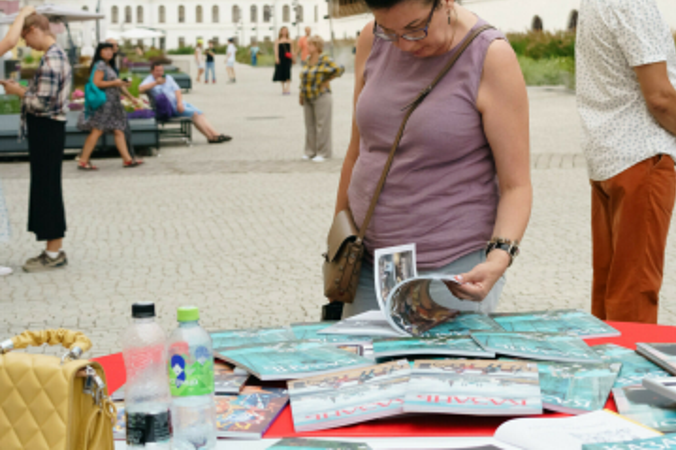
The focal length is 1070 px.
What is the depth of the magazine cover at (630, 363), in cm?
233.0
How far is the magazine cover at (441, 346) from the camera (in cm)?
232.6
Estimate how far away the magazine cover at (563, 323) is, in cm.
264.3
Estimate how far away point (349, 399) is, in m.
2.064
